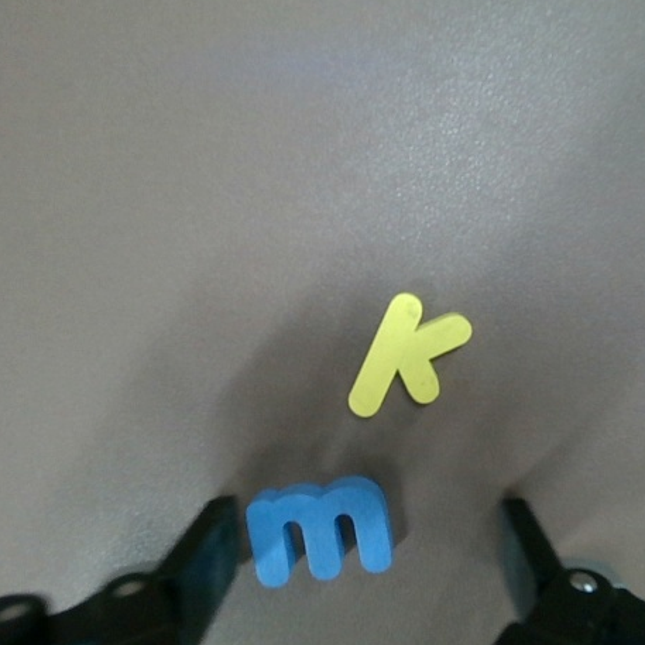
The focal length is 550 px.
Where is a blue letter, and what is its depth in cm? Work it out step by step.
Position in the image: (314, 508)
Opposite edges: (251, 540), (388, 521)
Size in the image = √((388 - 251)² + (540 - 521)²) = 138 px
True size ≈ 3.6 cm
Depth = focal length × true size / size in the image = 550 × 3.6 / 138 = 14.3 cm
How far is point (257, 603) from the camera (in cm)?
15.1
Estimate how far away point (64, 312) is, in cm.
14.5
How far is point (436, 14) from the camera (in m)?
0.137
